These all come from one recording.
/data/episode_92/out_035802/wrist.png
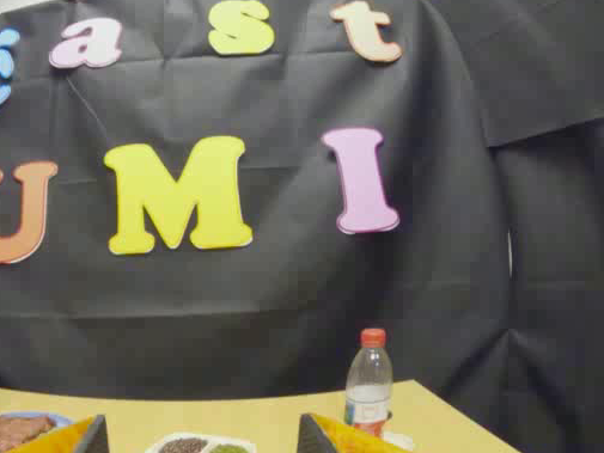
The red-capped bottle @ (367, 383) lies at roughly 458 mm from the camera.
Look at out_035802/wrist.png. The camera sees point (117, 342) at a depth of 816 mm.
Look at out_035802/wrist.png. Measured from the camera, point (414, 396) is 688 mm away.
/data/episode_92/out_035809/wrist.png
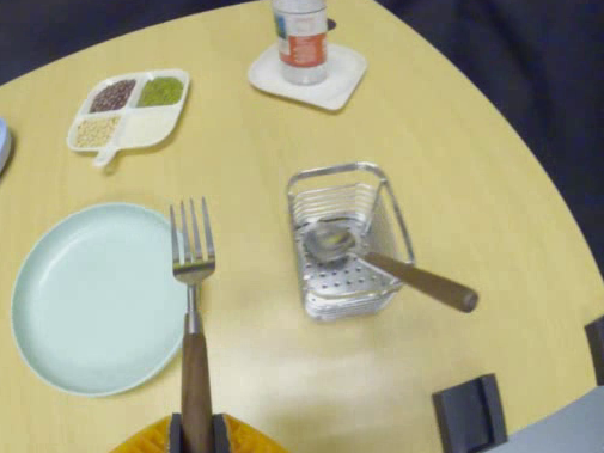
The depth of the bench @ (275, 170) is 400 mm.
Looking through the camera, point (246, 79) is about 487 mm away.
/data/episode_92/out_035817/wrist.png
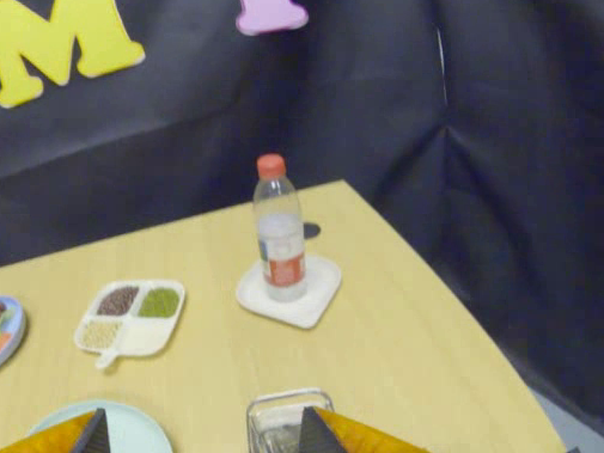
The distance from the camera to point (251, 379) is 420 mm.
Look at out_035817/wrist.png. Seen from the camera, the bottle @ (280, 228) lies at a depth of 478 mm.
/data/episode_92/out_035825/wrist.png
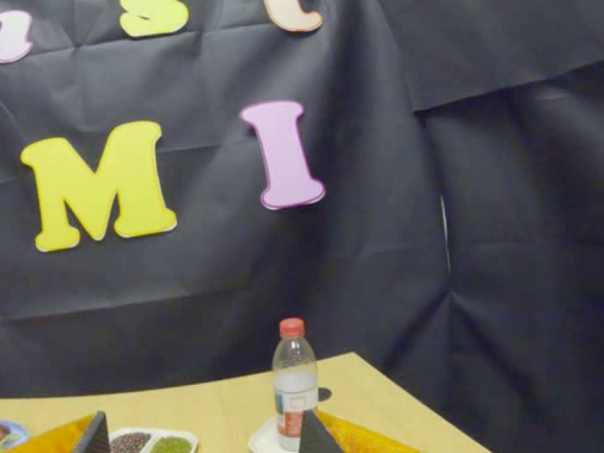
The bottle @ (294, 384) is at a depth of 463 mm.
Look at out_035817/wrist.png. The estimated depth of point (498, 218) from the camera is 919 mm.
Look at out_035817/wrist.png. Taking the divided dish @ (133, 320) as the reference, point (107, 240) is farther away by 257 mm.
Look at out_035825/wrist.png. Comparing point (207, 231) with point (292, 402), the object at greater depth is point (207, 231).
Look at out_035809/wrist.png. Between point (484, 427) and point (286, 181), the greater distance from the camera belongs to point (286, 181).
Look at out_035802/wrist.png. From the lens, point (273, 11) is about 1113 mm away.
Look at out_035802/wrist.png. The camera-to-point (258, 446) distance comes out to 515 mm.
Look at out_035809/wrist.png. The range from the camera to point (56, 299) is 322 mm.
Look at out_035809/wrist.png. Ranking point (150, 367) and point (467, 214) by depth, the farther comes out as point (467, 214).
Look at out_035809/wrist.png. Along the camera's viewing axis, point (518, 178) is 381 mm out.
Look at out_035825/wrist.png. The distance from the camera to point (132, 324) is 830 mm.
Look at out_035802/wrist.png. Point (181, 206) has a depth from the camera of 916 mm.
